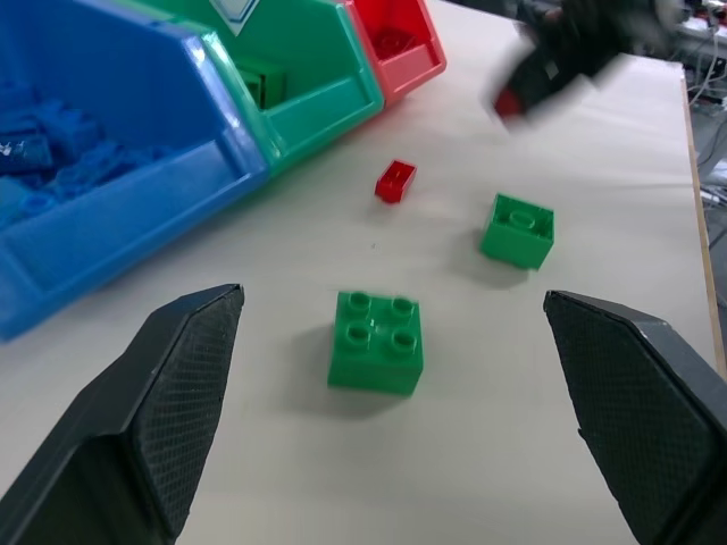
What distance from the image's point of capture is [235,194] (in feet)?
0.616

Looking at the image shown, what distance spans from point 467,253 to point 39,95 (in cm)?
25.4

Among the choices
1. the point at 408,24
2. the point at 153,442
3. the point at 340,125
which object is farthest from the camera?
the point at 408,24

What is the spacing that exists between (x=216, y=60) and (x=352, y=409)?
6.37 inches

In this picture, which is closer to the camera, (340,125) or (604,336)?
(604,336)

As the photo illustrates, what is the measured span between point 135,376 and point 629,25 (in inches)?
10.97

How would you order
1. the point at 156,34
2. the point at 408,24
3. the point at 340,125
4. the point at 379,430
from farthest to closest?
1. the point at 408,24
2. the point at 340,125
3. the point at 156,34
4. the point at 379,430

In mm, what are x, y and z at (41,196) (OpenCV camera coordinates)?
(-109, -26, 150)

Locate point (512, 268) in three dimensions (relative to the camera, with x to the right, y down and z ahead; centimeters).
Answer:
(7.8, -0.3, 23.1)

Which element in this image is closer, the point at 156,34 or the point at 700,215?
the point at 156,34

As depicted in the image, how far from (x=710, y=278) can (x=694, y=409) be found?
0.799 ft

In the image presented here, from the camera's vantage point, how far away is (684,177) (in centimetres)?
34.0

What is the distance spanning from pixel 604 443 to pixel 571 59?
0.790 ft

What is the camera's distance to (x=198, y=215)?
17.3 cm

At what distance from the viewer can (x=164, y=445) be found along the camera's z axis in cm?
6.4

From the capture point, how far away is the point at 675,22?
0.783ft

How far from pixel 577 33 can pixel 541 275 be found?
0.443 ft

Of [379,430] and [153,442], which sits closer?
[153,442]

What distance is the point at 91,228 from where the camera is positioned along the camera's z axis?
14.3 cm

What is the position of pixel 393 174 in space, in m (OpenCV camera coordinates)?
(0.018, -0.059, 0.264)

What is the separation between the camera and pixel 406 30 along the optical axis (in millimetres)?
362

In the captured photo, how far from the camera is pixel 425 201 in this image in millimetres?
263

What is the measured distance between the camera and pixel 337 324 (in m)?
0.163
